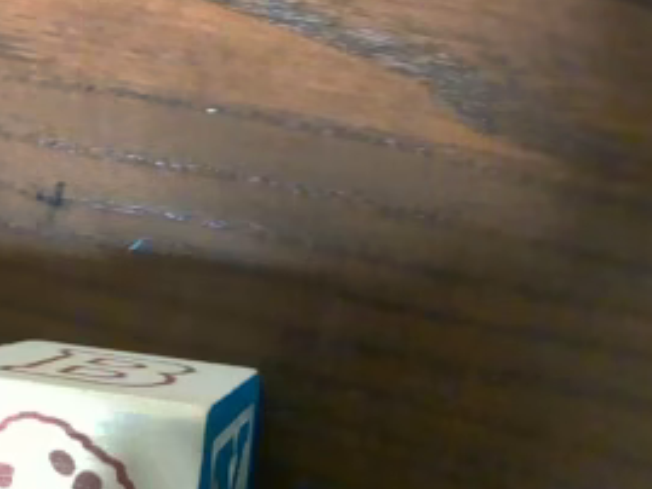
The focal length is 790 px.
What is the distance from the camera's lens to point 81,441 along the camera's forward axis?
6.9cm

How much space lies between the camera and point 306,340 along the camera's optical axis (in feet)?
0.32

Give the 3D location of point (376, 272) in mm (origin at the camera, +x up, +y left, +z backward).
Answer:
(-3, -6, -98)

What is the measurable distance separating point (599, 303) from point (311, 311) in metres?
0.03

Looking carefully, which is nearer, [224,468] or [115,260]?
[224,468]

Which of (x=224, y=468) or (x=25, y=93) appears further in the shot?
(x=25, y=93)

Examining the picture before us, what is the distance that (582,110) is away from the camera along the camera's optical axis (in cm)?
9.7

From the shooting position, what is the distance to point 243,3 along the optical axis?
0.329 feet

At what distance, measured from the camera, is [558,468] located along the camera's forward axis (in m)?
0.10

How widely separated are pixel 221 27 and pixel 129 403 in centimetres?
5.2

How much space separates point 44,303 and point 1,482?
0.115 feet

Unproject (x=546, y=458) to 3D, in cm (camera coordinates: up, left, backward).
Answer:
(-2.6, -2.6, -9.6)

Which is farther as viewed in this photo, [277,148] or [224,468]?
[277,148]

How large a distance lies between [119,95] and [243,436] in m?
0.05

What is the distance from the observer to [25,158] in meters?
0.10

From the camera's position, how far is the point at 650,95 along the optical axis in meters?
0.10

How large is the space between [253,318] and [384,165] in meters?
0.03

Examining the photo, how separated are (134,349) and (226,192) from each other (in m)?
0.02

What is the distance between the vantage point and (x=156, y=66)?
0.10 metres

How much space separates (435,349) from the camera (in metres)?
0.10

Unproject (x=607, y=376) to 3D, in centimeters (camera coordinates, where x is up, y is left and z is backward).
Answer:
(-1.6, -3.3, -9.6)
